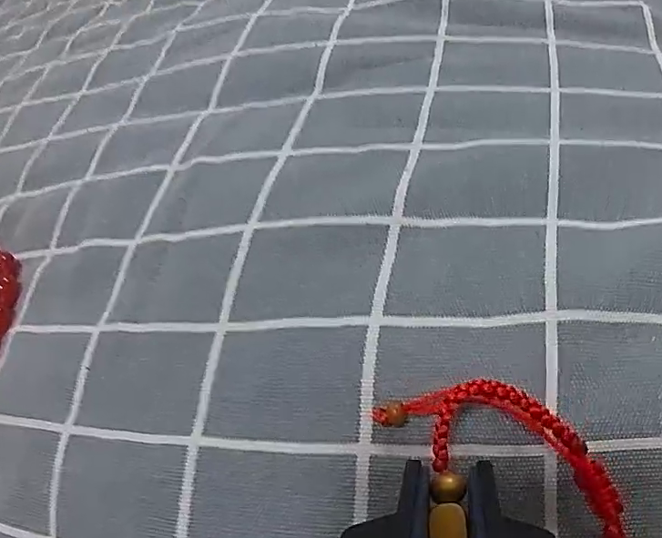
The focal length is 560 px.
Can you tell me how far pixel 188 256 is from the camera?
0.633 feet

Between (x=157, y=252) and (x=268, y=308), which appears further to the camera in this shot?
(x=157, y=252)

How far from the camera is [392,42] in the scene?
24.1 centimetres

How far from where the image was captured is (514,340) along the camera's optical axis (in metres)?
0.14

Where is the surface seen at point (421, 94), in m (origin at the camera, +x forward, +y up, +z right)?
(0.215, 0.070, 0.033)

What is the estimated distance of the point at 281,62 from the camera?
0.25 meters

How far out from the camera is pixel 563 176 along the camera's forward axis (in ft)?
0.57

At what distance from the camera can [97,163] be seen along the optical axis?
242 millimetres

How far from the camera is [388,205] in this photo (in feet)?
0.60

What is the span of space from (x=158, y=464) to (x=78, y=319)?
0.227 feet

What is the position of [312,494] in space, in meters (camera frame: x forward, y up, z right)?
(0.137, -0.057, -0.006)

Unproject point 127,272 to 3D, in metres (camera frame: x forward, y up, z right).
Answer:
(0.197, 0.000, -0.075)

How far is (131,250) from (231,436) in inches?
3.46

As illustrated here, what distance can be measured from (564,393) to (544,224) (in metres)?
0.06

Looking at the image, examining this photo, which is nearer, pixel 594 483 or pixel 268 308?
pixel 594 483

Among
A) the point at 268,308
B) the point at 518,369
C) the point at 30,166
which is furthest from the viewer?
the point at 30,166

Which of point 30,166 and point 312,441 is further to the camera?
point 30,166

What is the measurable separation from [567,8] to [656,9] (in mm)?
47

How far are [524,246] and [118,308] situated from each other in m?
0.14

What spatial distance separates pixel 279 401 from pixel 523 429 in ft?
0.22

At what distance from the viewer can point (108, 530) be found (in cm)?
14.4

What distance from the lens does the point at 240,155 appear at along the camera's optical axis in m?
0.22

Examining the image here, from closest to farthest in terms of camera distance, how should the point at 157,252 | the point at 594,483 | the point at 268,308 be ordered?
1. the point at 594,483
2. the point at 268,308
3. the point at 157,252
